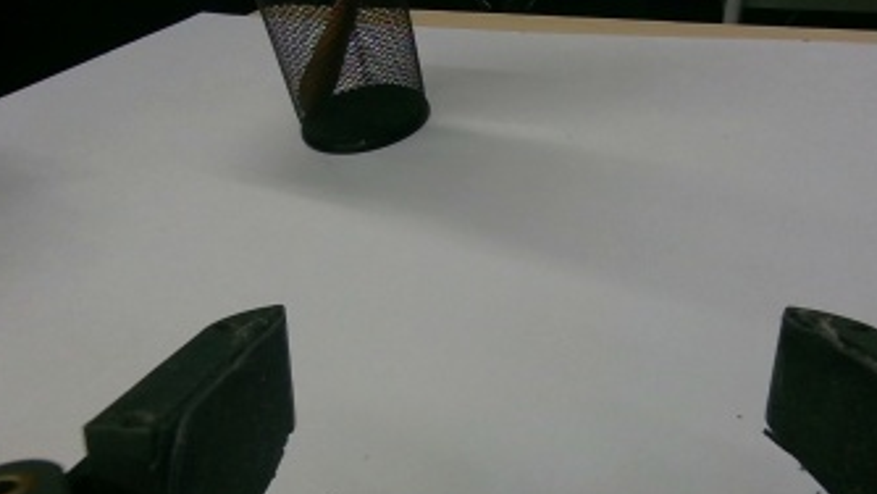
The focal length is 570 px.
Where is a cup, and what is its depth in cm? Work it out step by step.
Pixel: (342, 72)
Endpoints: (281, 72), (416, 47)
Size in the image = √((416 − 281)² + (72 − 47)²) = 137 px
True size ≈ 7.6 cm
Distance from the camera = focal length × true size / size in the image = 570 × 7.6 / 137 = 31.6 cm
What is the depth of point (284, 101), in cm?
41.0
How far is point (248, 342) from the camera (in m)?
0.078
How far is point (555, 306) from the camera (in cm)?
22.2
